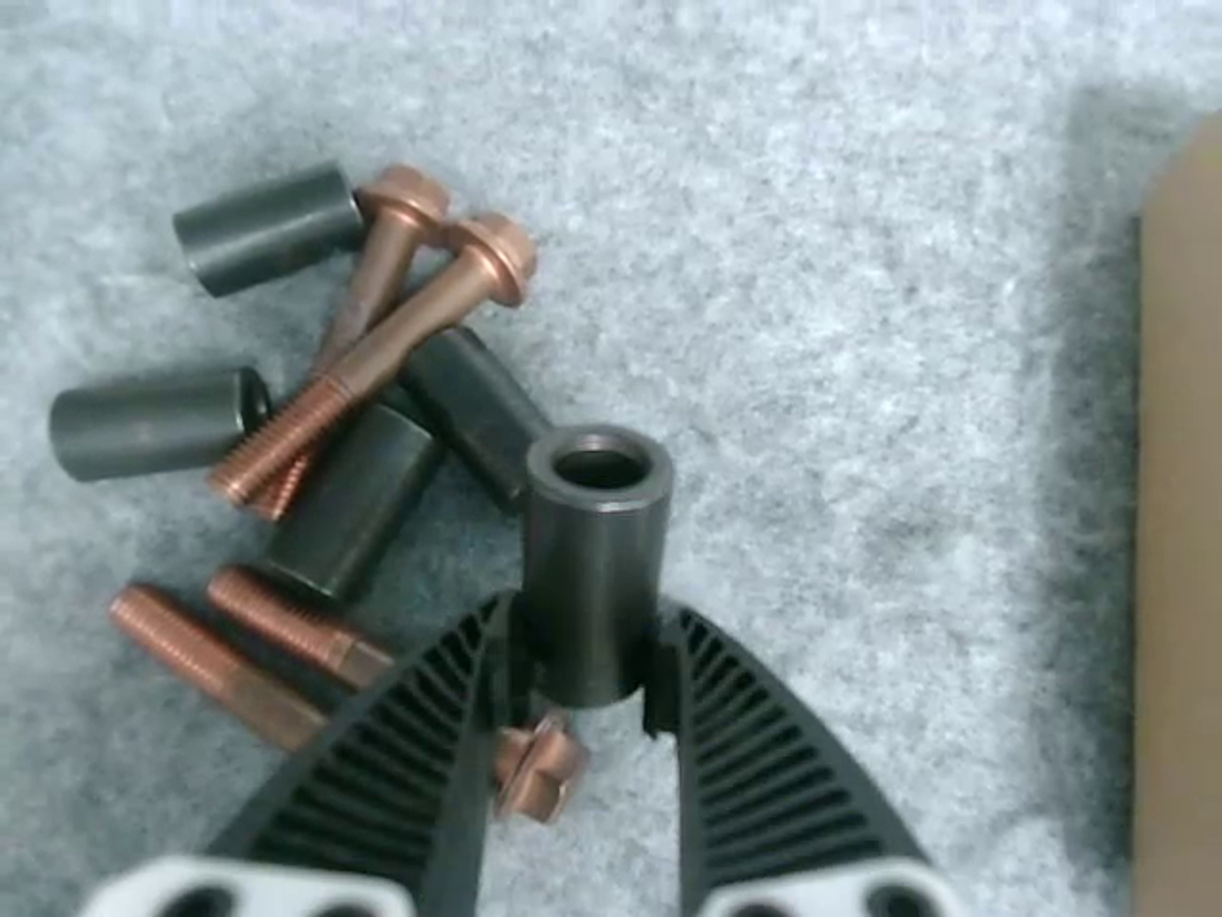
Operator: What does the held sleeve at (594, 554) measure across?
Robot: 0.018 m
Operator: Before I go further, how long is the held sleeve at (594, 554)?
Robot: 0.041 m
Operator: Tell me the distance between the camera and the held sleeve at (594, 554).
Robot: 0.107 m
